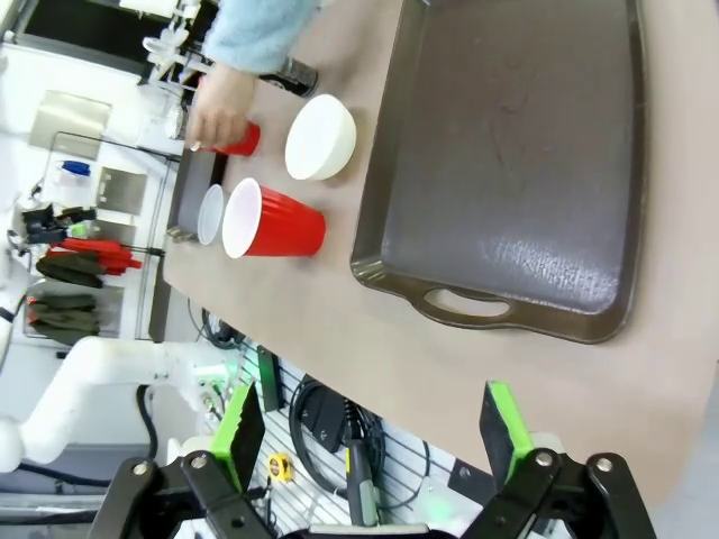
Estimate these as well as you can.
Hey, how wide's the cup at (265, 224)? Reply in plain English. Edge to edge, the cup at (265, 224) spans 7.9 cm.
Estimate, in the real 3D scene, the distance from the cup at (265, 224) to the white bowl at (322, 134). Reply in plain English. Measured point to point, the cup at (265, 224) and the white bowl at (322, 134) are 13.7 cm apart.
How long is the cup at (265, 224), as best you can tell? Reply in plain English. The span of the cup at (265, 224) along its longest direction is 13.4 cm.
